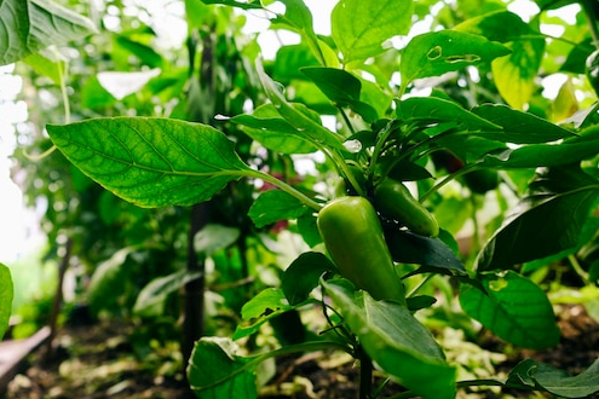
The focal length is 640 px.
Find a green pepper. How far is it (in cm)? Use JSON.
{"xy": [360, 247], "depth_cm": 39.0}
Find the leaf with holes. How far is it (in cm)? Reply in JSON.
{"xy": [445, 53], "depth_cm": 44.4}
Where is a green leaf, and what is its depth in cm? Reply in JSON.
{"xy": [151, 158], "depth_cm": 42.5}
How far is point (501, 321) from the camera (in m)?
0.559
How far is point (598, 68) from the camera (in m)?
0.533
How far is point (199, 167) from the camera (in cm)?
44.7
